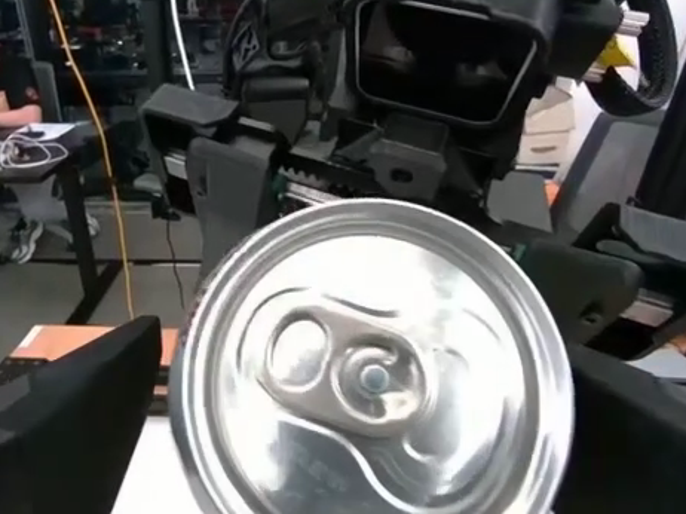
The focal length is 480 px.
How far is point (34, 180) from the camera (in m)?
1.663
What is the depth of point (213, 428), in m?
0.074
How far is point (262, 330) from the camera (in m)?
0.080
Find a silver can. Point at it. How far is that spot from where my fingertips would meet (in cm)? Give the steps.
Where the fingertips would meet: at (318, 335), depth ≈ 11.0 cm
Silver can: at (374, 386), depth ≈ 7.7 cm
Ahead = object depth - fingertip depth = 7.7 - 11.0 = -3.3 cm
Right of the fingertips ≈ 0.6 cm
Down from the fingertips ≈ 0.3 cm
Total distance = sqrt(ahead^2 + right^2 + down^2) = sqrt((-3.3)^2 + 0.6^2 + 0.3^2) = 3.4 cm
